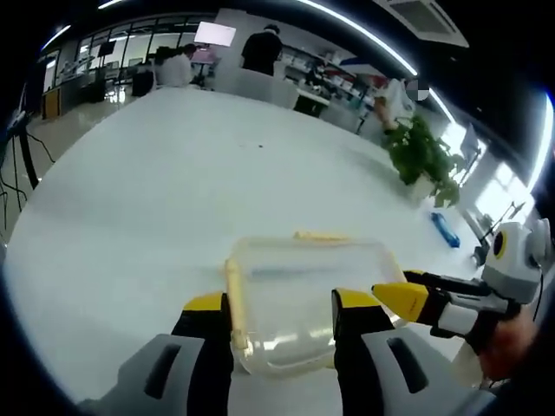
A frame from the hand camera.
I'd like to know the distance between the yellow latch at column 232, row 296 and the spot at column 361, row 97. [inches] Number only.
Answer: 183.1
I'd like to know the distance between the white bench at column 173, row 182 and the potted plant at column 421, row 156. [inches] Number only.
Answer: 27.1
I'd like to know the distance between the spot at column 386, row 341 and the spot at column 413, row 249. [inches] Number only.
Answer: 15.9
